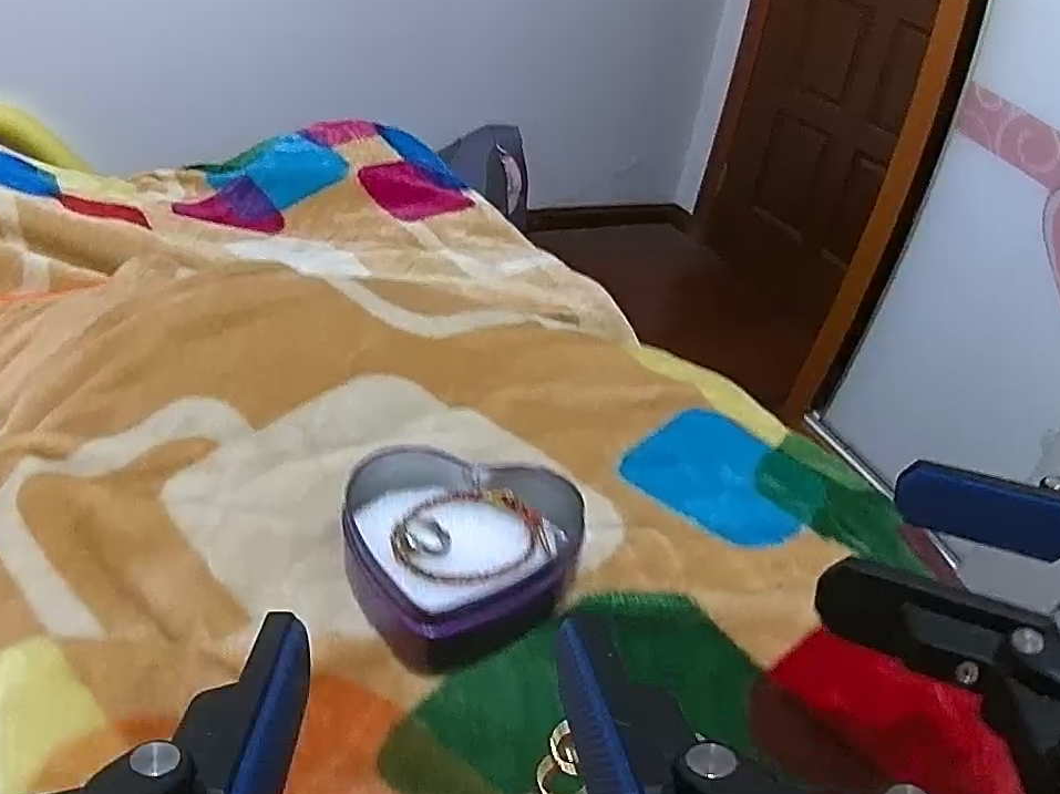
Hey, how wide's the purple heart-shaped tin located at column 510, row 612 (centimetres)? 8.9
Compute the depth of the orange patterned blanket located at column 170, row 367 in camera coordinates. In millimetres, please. 340
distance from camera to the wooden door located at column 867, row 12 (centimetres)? 127.5
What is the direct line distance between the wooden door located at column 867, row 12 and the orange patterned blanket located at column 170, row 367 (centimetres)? 199.5
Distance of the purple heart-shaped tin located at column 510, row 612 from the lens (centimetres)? 24.5
